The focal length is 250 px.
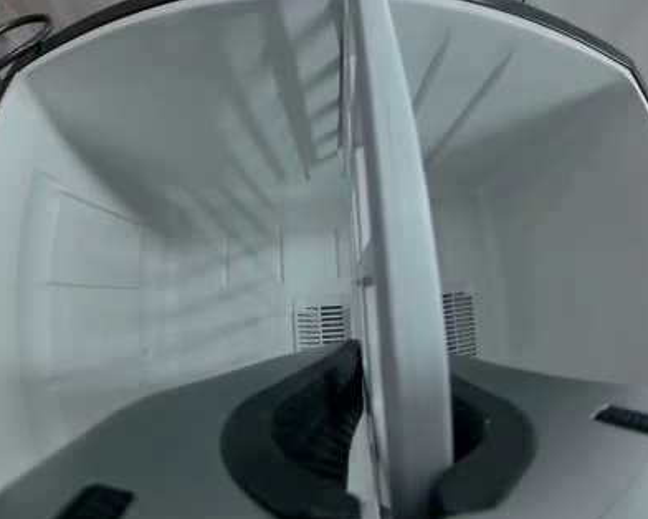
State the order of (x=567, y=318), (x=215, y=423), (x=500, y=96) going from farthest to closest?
(x=567, y=318)
(x=500, y=96)
(x=215, y=423)

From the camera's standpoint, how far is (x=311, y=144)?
0.178 meters

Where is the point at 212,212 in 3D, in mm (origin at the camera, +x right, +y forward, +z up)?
(-123, 263, 49)

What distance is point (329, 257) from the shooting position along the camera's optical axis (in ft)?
0.843

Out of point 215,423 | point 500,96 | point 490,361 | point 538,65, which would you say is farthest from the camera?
point 490,361

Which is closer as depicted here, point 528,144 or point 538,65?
point 538,65

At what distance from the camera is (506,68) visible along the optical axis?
0.296 feet

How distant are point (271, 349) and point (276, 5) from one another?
272 millimetres

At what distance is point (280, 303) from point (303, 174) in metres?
0.130

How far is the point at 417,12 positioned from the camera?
7.0 centimetres

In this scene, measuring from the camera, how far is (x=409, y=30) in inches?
3.15

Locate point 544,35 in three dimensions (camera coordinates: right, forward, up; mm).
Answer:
(108, 64, 111)

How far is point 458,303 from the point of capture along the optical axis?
9.93 inches

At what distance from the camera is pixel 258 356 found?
0.253 m

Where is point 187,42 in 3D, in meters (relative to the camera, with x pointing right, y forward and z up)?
(-0.081, 0.100, 0.115)

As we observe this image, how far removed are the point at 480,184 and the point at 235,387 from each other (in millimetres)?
290

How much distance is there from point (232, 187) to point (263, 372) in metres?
0.204

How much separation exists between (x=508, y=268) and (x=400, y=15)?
0.844ft

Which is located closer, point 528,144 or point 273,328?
point 528,144

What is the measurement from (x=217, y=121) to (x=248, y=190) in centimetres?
10.3

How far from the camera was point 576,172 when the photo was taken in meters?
0.124

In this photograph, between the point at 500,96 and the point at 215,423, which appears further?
the point at 500,96

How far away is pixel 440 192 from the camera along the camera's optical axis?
259mm
